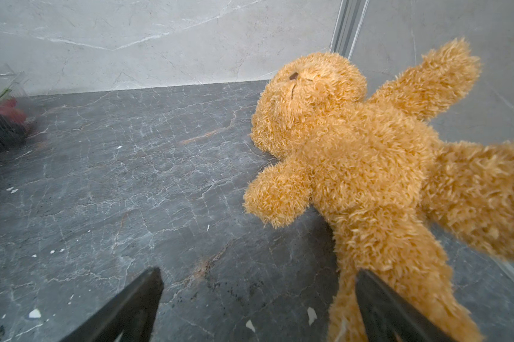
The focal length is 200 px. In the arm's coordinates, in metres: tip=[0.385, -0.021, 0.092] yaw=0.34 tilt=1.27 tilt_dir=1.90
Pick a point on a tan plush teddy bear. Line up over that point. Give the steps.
Tan plush teddy bear: pixel (357, 157)
Spot straight below the gripper: (258, 319)
Gap right in the picture ≈ 0.075 m
Gap up in the picture ≈ 0.086 m
Picture right, in the arm's axes = (cos(yaw), sin(yaw)) = (cos(0.34), sin(0.34)) = (0.943, 0.333)
Picture up, in the arm's axes = (-sin(yaw), cos(yaw)) = (-0.333, 0.943)
Move = gap right × picture right + gap up × picture up = 0.075 × (0.943, 0.333) + 0.086 × (-0.333, 0.943) = (0.042, 0.106) m
Goal = tip + move = (0.385, -0.021) + (0.042, 0.106) = (0.427, 0.085) m
Length of the move = √(0.042² + 0.106²) = 0.114 m
Lined up already (within 0.02 m)? 0.114 ≥ 0.02, so no
